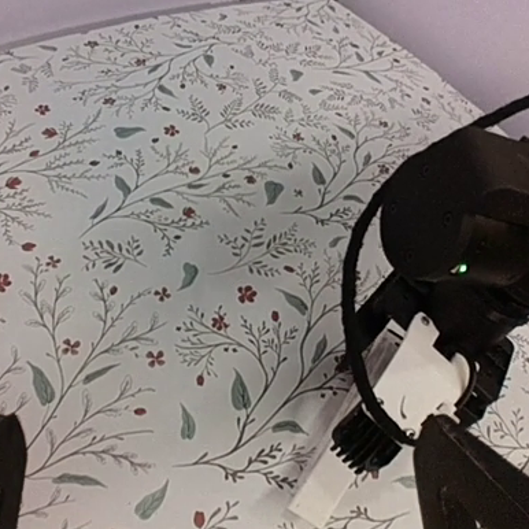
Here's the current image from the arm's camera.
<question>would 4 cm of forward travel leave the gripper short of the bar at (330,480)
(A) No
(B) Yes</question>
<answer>B</answer>
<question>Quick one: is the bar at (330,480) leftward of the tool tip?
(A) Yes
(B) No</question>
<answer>B</answer>
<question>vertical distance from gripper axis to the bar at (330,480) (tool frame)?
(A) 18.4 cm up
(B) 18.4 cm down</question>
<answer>B</answer>
